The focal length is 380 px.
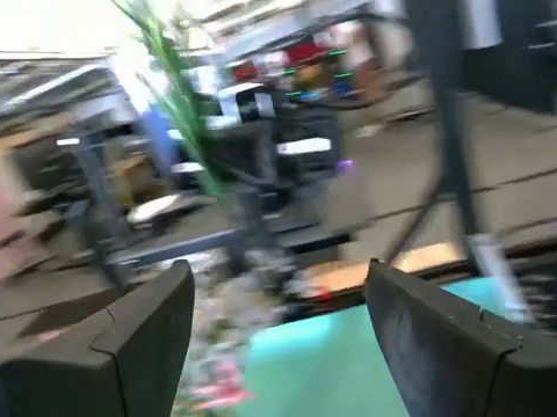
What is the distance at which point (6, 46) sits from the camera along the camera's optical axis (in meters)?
3.482

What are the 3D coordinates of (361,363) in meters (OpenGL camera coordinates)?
(0.138, -0.261, -0.640)

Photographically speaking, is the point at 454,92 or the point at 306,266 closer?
the point at 454,92

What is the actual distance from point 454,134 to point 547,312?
34.1 cm

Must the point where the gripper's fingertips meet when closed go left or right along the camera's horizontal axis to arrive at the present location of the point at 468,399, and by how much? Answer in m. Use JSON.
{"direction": "right", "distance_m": 0.032}

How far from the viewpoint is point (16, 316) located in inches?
139.97

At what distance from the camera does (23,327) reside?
10.747 feet

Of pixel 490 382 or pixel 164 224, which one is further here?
pixel 164 224

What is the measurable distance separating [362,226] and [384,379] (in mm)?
459

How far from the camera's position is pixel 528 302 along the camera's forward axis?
687 mm

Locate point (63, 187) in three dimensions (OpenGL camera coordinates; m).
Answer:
(-2.427, 0.244, -4.034)

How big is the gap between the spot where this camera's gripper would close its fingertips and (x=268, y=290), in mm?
632

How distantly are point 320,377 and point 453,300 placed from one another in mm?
617

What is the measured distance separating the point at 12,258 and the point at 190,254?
5115 millimetres

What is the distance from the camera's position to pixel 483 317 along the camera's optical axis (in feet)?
0.242

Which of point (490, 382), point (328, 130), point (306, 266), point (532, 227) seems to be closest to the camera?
point (490, 382)

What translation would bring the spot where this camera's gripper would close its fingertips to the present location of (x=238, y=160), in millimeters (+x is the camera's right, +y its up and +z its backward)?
(-38, 64, -232)

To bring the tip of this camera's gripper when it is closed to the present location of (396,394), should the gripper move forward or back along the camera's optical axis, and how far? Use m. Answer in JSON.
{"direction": "forward", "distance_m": 0.458}

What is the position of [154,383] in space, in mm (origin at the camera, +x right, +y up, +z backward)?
(-25, -35, -72)

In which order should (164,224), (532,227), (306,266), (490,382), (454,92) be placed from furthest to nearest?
1. (164,224)
2. (306,266)
3. (532,227)
4. (454,92)
5. (490,382)

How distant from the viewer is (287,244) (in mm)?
1010

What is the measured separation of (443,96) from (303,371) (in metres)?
0.511

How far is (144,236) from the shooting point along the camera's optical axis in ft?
3.965

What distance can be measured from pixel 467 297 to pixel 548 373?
721 mm

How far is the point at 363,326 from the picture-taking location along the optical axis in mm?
719

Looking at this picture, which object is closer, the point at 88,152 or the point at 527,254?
the point at 527,254

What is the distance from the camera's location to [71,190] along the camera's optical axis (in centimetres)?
409.4
